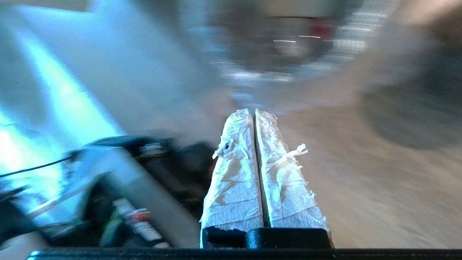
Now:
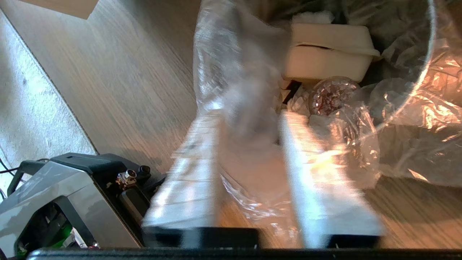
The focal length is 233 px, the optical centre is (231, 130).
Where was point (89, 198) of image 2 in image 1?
[129, 171]
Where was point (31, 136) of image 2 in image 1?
[74, 133]
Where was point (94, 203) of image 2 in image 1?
[135, 174]
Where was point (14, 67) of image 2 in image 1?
[45, 74]
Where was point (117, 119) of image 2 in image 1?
[141, 103]
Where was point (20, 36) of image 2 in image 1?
[43, 45]
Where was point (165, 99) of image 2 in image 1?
[178, 74]
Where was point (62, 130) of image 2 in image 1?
[97, 121]
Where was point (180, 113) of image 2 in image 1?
[195, 84]
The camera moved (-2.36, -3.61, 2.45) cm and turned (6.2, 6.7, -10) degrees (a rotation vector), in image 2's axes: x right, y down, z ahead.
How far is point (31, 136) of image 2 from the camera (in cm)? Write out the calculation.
In image 1: (74, 133)
Lens distortion: small
With the camera's turn undone = (74, 133) rotated by (-6.2, -6.7, 10) degrees = (31, 127)
Parallax in y = 127 - 136 = -9 px, too small to triangulate
Estimated depth ≈ 89.2 cm
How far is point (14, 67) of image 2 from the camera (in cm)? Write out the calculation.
In image 1: (45, 74)
Lens distortion: small
With the camera's turn undone = (45, 74) rotated by (-6.2, -6.7, 10) degrees = (14, 60)
Parallax in y = 60 - 67 = -7 px, too small to triangulate
Estimated depth ≈ 87.6 cm
